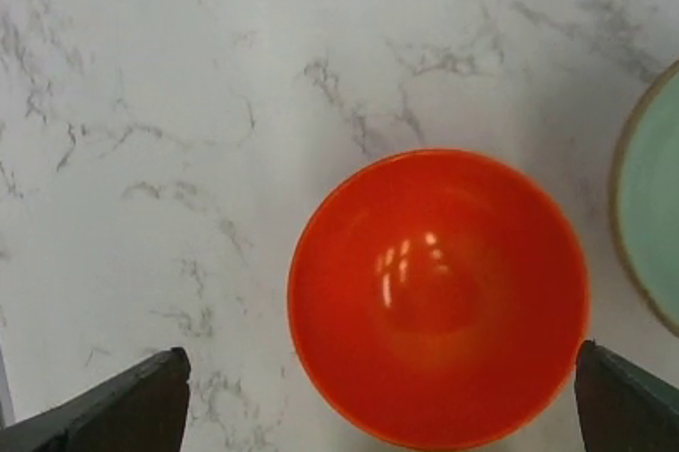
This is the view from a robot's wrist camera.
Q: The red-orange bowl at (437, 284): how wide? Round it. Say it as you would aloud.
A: Eleven centimetres.
